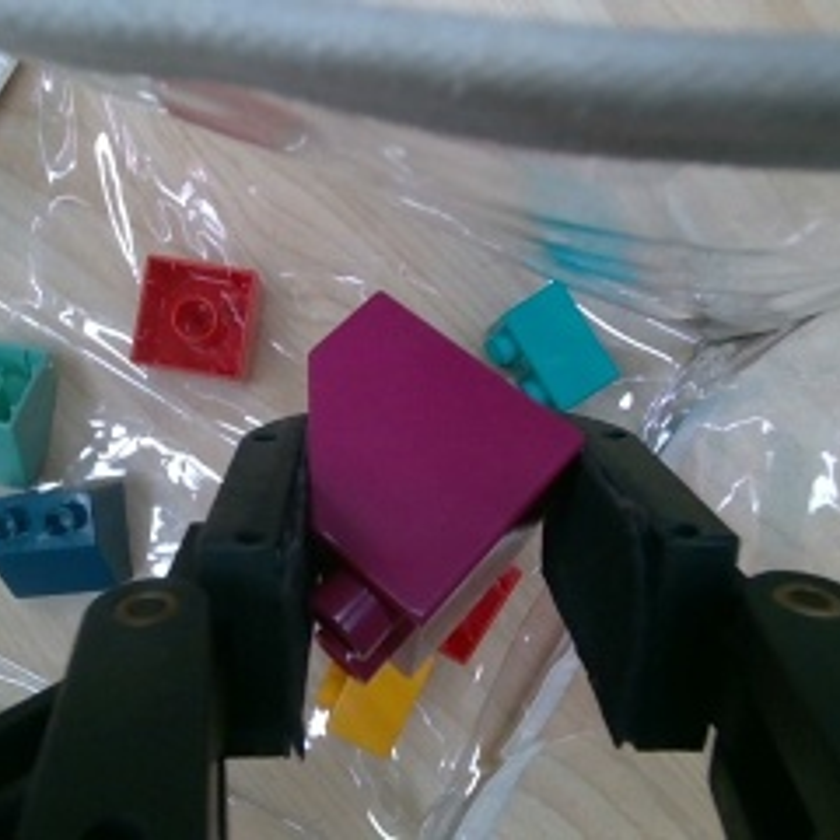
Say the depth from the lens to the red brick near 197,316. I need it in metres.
approx. 0.216 m
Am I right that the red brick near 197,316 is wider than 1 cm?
yes
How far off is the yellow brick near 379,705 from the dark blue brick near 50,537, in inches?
approx. 4.0 in
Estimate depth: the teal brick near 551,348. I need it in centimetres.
approx. 20.4 cm
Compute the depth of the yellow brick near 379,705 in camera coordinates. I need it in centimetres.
approx. 20.6 cm
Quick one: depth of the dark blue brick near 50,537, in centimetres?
approx. 20.8 cm
